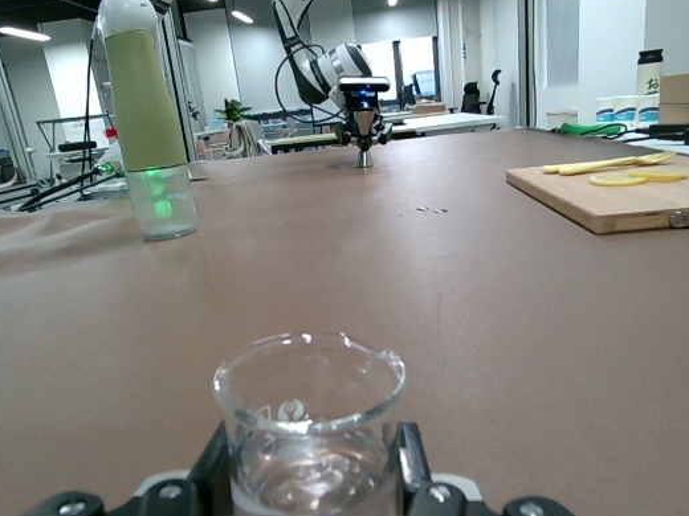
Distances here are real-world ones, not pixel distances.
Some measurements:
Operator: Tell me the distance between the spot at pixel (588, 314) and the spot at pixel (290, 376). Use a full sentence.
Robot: Measured point to point, the spot at pixel (588, 314) and the spot at pixel (290, 376) are 0.201 metres apart.
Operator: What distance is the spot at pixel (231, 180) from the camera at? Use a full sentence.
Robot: The z-distance from the camera to the spot at pixel (231, 180) is 1.133 metres.
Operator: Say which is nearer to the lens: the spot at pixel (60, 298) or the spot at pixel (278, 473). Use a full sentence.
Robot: Checking the spot at pixel (60, 298) against the spot at pixel (278, 473), the one with less depth is the spot at pixel (278, 473).
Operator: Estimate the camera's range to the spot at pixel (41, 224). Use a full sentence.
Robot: The spot at pixel (41, 224) appears at a camera distance of 0.775 metres.
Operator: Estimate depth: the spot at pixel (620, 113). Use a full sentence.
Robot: Relative to the camera, the spot at pixel (620, 113) sits at a depth of 1.498 metres.
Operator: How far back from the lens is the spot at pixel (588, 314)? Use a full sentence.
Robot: From where the picture was taken, the spot at pixel (588, 314) is about 0.282 metres away.
